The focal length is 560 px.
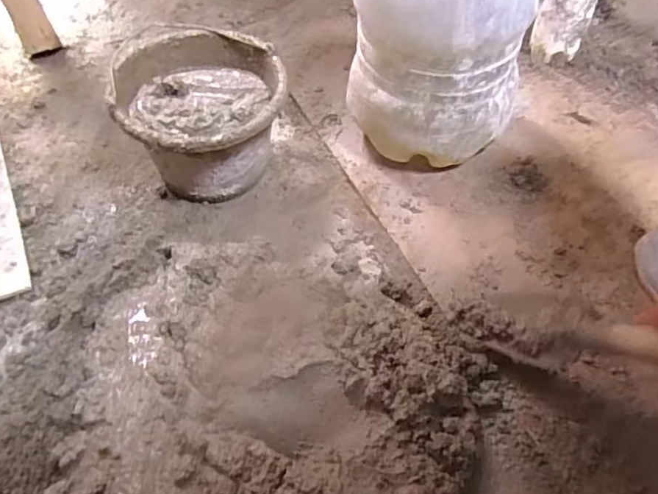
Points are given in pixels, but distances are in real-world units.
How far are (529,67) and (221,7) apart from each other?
611mm

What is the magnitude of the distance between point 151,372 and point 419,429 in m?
0.263

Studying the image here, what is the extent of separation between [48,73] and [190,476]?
0.809 meters

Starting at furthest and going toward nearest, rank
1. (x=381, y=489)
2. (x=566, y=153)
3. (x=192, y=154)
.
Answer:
(x=566, y=153) → (x=192, y=154) → (x=381, y=489)

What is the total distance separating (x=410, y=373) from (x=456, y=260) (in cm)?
21.3

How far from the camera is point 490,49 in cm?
64.3

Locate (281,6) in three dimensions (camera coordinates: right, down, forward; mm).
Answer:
(-97, -496, 1142)

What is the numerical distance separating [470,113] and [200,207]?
1.271 ft

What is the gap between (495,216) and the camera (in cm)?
75.9

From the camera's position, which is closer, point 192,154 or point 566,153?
point 192,154

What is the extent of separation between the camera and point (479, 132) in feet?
2.426

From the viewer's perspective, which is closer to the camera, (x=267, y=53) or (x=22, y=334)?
(x=22, y=334)

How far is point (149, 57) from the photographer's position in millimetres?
768

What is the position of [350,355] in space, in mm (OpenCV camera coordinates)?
(22, 109, 567)

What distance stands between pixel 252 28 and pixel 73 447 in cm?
85.5

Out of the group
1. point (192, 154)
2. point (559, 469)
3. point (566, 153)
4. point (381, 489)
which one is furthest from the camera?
point (566, 153)

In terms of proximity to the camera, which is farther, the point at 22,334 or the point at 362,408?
the point at 22,334

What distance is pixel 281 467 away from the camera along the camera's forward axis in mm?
494

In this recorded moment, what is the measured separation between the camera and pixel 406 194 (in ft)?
2.568

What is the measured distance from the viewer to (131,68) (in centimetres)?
75.2

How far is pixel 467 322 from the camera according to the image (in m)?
0.607

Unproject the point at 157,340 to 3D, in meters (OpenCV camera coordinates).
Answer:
(-0.175, 0.095, 0.568)

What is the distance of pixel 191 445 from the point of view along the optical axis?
0.495 meters
